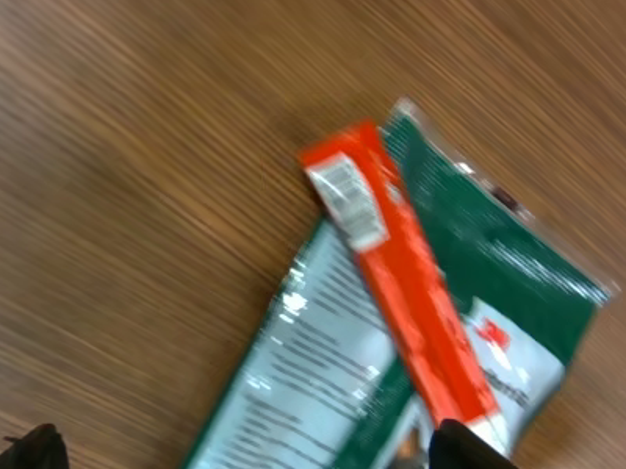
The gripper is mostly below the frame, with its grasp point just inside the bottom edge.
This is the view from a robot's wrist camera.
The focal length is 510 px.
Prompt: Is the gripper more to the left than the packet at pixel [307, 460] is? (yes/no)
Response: Yes

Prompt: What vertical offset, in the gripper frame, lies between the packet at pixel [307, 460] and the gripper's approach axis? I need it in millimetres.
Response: Relative to where the jaws point in the wrist view, the packet at pixel [307, 460] is 80 millimeters down.

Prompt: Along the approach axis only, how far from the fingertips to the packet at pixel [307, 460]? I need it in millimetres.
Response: For the fingertips to be even with the packet at pixel [307, 460], the arm must advance 74 millimeters.

